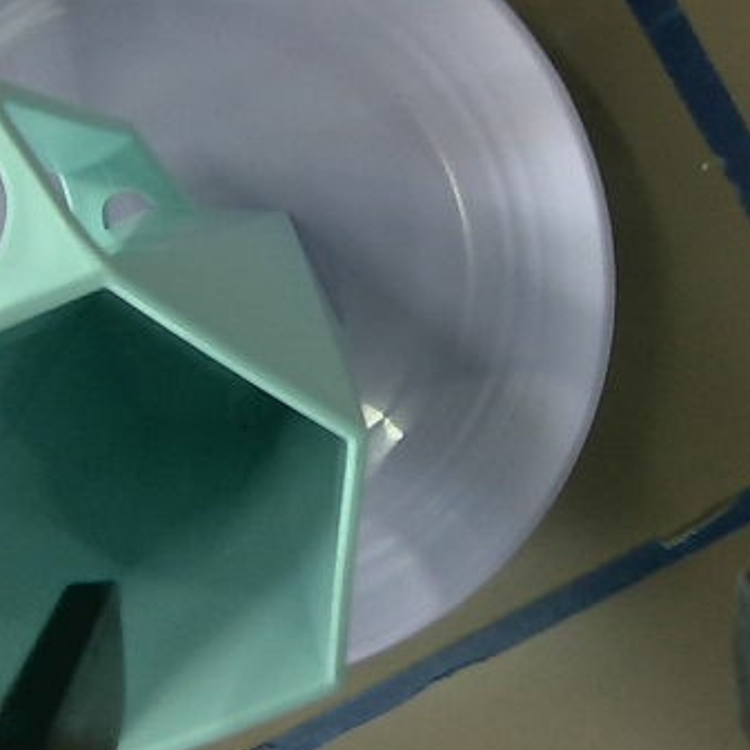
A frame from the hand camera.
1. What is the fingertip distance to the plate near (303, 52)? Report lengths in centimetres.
It measures 12.8cm.
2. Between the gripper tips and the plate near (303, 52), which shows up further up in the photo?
The plate near (303, 52) is further up in the photo.
